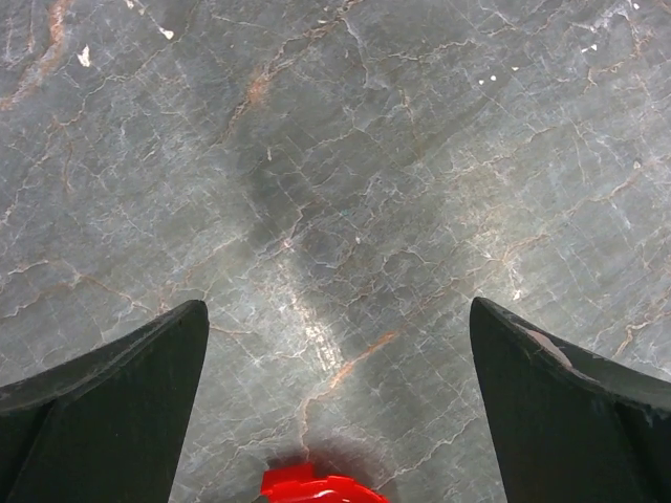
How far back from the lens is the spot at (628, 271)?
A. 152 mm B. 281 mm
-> B
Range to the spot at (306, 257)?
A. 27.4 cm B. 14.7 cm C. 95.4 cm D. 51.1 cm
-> A
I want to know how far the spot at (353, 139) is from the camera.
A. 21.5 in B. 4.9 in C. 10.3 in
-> C
